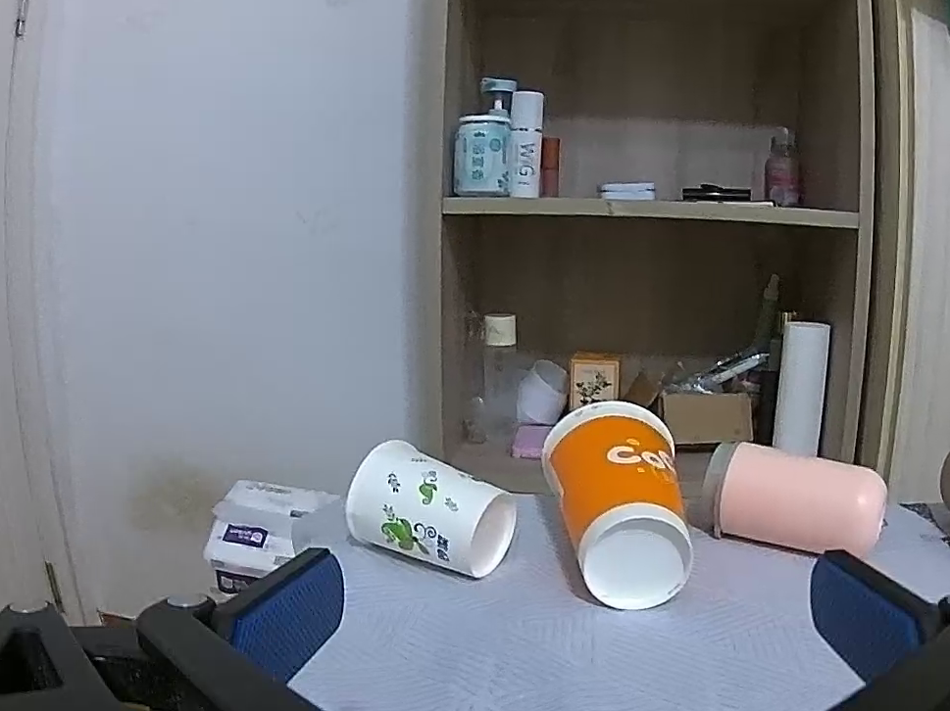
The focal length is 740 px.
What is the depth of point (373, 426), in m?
1.23
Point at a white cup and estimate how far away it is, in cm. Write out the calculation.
Location: (432, 504)
Opposite edges: (350, 482), (512, 536)
Size in the image = √((512 − 350)² + (536 − 482)²) = 171 px
Real size ≈ 10.5 cm
Depth = focal length × real size ÷ size in the image = 740 × 10.5 ÷ 171 = 45.4 cm
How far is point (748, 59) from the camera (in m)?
1.01
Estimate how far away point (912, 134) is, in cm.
70.1
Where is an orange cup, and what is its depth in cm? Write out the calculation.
Location: (620, 504)
Opposite edges: (559, 516), (682, 494)
Size in the image = √((682 − 559)² + (516 − 494)²) = 125 px
Real size ≈ 7.3 cm
Depth = focal length × real size ÷ size in the image = 740 × 7.3 ÷ 125 = 43.2 cm
